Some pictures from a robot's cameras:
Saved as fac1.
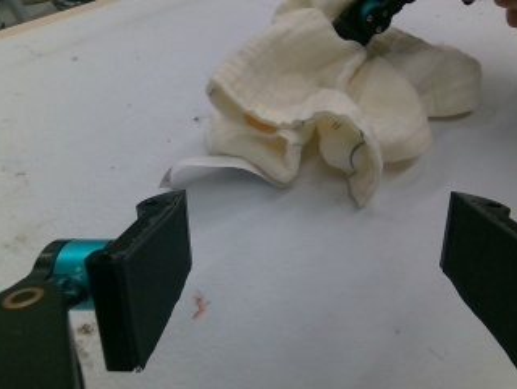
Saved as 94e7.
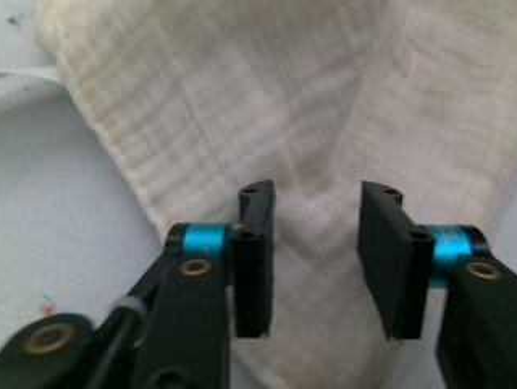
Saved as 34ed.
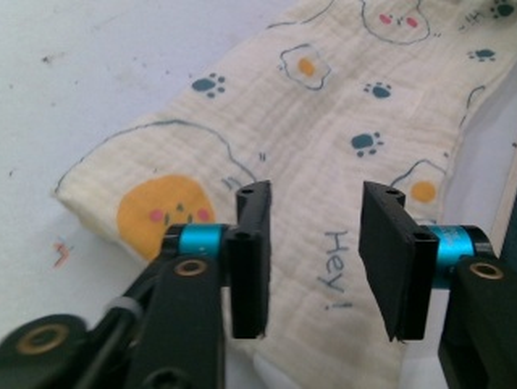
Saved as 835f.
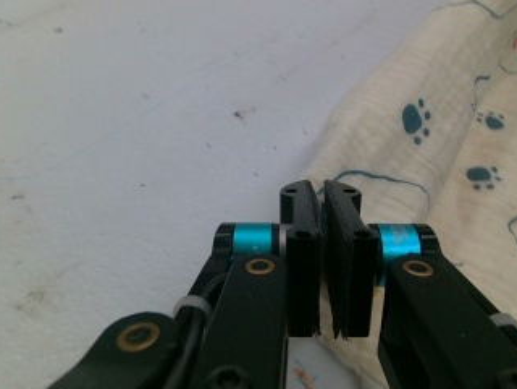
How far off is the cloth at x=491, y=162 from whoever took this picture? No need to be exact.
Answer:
Roughly 17 centimeters.
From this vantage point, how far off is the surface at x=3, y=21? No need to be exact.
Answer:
Roughly 26 centimeters.
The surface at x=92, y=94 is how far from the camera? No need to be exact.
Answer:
Roughly 21 centimeters.
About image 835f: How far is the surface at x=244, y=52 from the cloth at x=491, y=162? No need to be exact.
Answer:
Roughly 16 centimeters.
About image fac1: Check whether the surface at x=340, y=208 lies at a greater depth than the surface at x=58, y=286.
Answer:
Yep.
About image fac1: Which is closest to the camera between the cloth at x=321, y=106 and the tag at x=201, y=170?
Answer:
The cloth.
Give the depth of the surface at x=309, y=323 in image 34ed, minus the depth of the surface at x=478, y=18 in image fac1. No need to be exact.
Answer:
-20 centimeters.
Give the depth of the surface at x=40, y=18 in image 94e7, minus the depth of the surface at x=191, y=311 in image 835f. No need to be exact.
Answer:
9 centimeters.
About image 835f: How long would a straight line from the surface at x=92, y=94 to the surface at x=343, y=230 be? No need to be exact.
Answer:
Roughly 19 centimeters.
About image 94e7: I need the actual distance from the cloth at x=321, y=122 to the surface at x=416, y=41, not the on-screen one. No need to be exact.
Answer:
Roughly 7 centimeters.
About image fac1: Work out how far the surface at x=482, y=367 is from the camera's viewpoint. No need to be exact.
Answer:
Roughly 13 centimeters.
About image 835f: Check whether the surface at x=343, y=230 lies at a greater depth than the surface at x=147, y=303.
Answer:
Nope.
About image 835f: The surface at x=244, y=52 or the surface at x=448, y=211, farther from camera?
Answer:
The surface at x=244, y=52.
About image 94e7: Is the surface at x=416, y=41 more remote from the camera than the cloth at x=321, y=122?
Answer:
Yep.
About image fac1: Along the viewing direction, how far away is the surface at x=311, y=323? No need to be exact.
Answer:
Roughly 15 centimeters.
